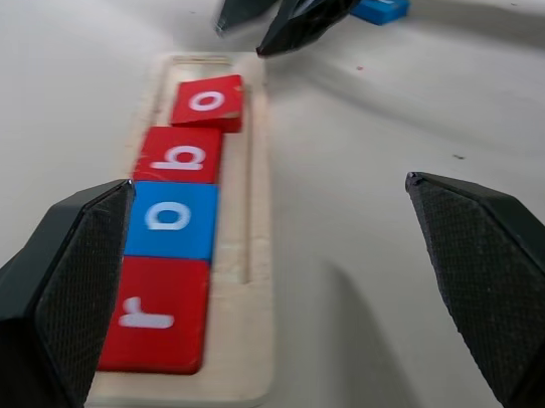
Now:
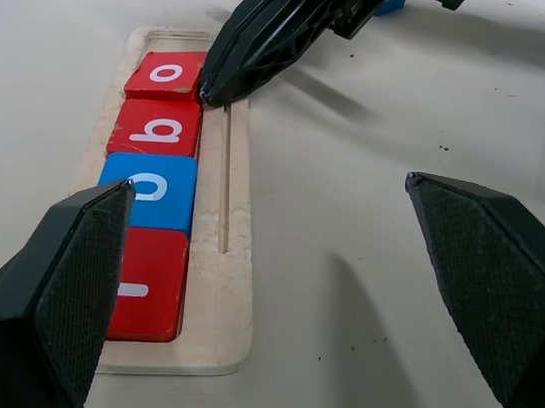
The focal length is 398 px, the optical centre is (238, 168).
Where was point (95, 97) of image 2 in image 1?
[115, 126]
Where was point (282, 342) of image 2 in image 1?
[304, 374]
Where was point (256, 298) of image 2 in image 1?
[278, 329]
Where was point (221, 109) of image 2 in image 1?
[239, 134]
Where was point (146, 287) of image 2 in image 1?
[170, 318]
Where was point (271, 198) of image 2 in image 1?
[291, 225]
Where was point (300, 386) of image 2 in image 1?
out of view
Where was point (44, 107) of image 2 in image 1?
[68, 137]
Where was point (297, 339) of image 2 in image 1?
[319, 371]
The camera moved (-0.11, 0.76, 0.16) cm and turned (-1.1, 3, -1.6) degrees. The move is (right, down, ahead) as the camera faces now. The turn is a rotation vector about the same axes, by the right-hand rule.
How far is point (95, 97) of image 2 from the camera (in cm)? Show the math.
In image 1: (115, 126)
Lens distortion: small
Without the rotation = (115, 126) rotated by (1.1, -3, 1.6) degrees = (93, 114)
Parallax in y = 114 - 97 = 17 px
Pixels from centre = 114 - 168 = -54 px
Depth = (focal length × move down - pixels from centre × move ahead) / parallax = (398 × 0.76 - (-54) × 0.16) / 17 = (302.48 - (-8.64)) / 17 = 311.12 / 17 = 18.3 cm
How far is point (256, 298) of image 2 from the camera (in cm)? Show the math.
In image 1: (278, 329)
Lens distortion: small
Without the rotation = (278, 329) rotated by (1.1, -3, 1.6) degrees = (252, 320)
Parallax in y = 320 - 298 = 22 px
Pixels from centre = 320 - 168 = 152 px
Depth = (focal length × move down - pixels from centre × move ahead) / parallax = (398 × 0.76 - 152 × 0.16) / 22 = (302.48 - 24.32) / 22 = 278.16 / 22 = 12.6 cm
